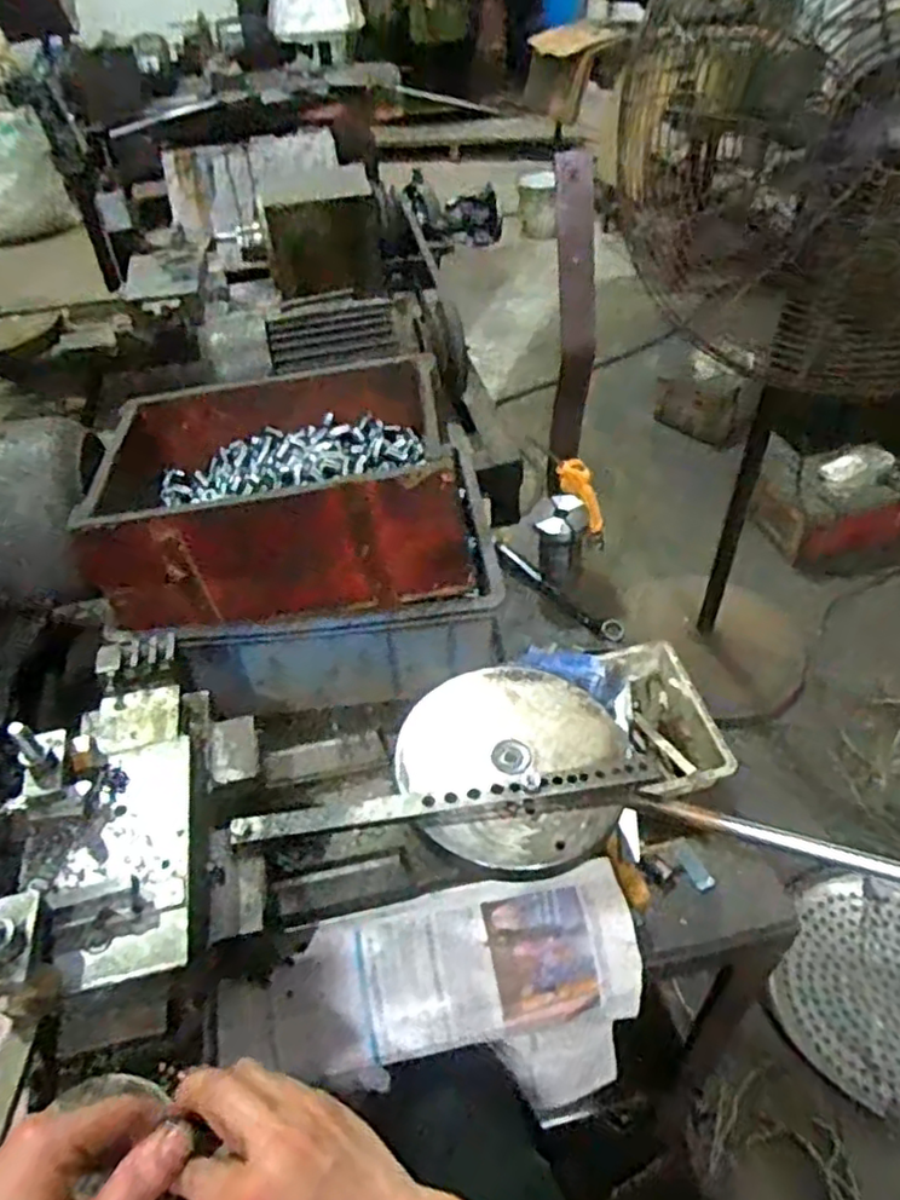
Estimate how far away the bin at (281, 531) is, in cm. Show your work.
Edge pixels: (72, 537), (459, 477)
Real span ~ 41.2 cm
Apparent span = sqrt((459 - 72)**2 + (537 - 477)**2) = 392 px
Focal length ~ 780 px
Distance from the camera = focal length * real span / apparent span = 780 * 41.2 / 392 = 82.0 cm
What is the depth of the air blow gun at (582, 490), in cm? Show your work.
Edge pixels: (573, 457), (594, 537)
Real span ~ 11.4 cm
Apparent span = sqrt((594 - 573)**2 + (537 - 457)**2) = 83 px
Distance from the camera = focal length * real span / apparent span = 780 * 11.4 / 83 = 107.1 cm
